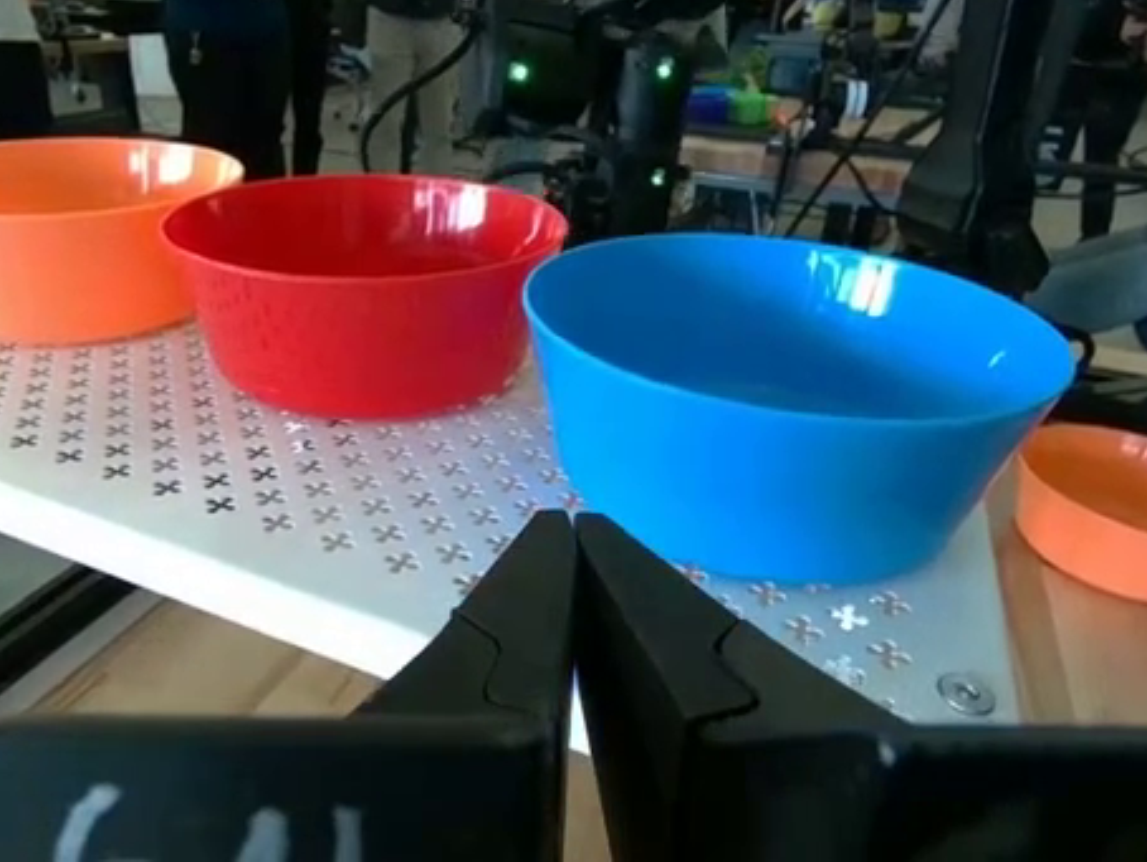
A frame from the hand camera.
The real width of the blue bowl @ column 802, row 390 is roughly 10 centimeters.
